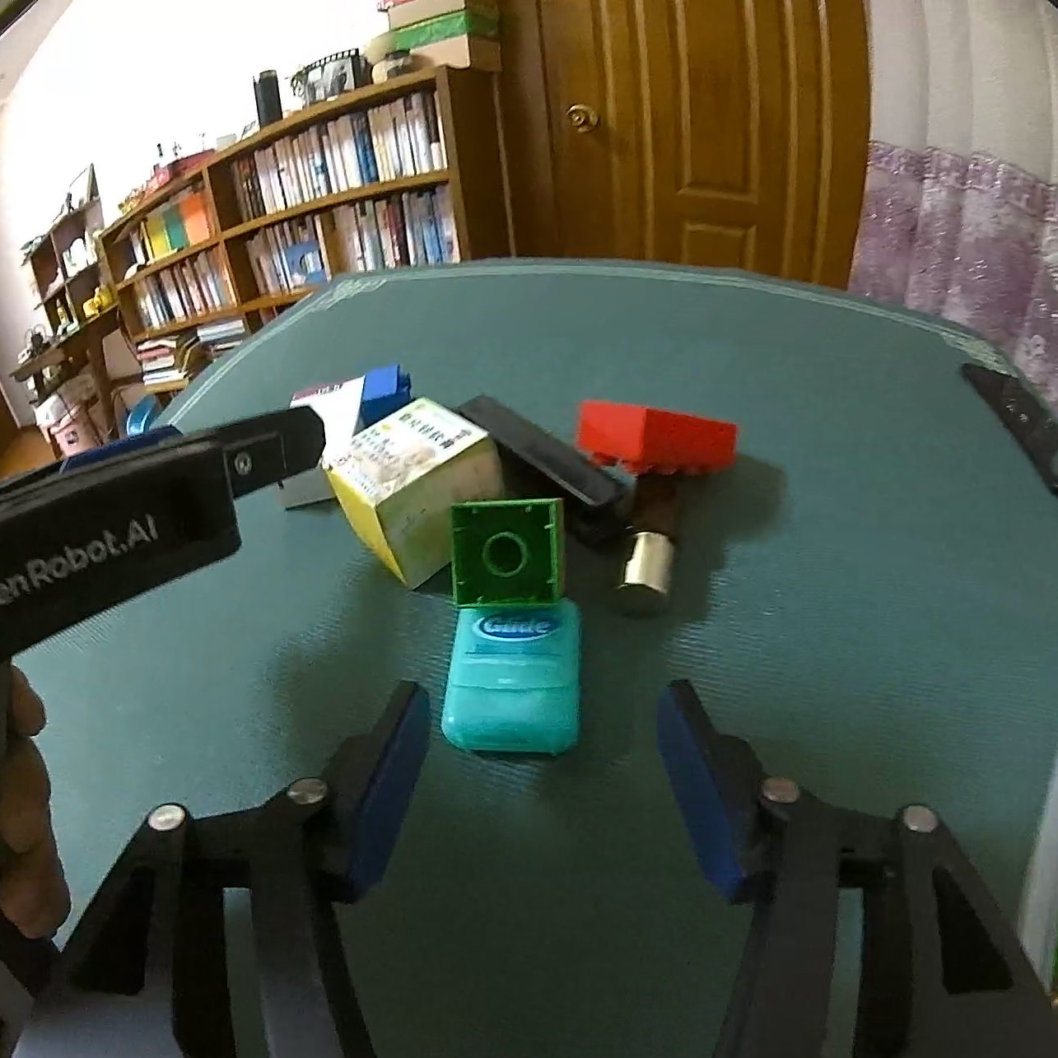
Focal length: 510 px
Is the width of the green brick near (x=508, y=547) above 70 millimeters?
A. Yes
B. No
B
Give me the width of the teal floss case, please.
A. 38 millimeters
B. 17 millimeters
A
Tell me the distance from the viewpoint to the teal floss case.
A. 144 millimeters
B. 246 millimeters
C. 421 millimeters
A
